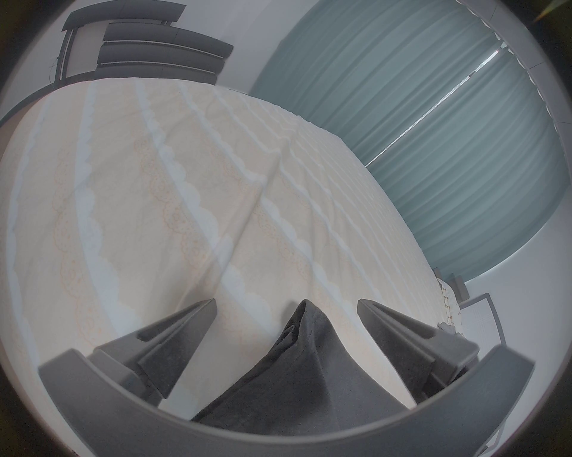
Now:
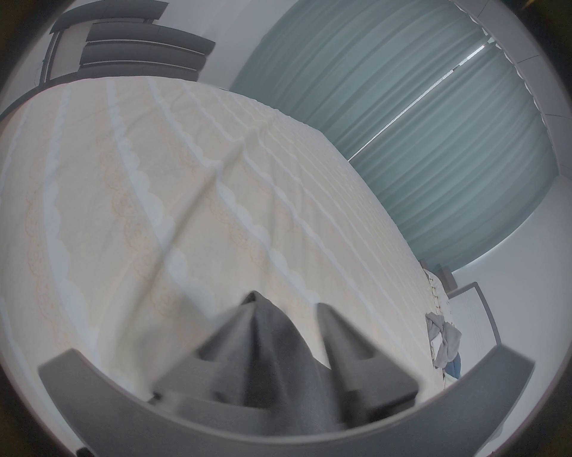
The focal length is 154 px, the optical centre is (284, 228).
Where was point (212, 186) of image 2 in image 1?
[259, 200]
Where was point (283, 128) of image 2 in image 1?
[308, 137]
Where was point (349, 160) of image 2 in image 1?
[366, 167]
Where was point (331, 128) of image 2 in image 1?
[348, 135]
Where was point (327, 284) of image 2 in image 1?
[358, 295]
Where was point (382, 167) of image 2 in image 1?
[399, 174]
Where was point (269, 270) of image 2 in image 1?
[313, 283]
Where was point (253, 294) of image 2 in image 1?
[303, 307]
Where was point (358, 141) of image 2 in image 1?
[376, 148]
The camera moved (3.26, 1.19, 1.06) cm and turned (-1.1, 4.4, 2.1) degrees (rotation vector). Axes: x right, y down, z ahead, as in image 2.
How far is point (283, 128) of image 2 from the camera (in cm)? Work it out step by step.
Match in image 1: (308, 137)
Lens distortion: too large to triangulate
Depth ≈ 43.5 cm
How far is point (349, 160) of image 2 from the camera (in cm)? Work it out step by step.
Match in image 1: (366, 167)
Lens distortion: too large to triangulate
Depth ≈ 125.9 cm
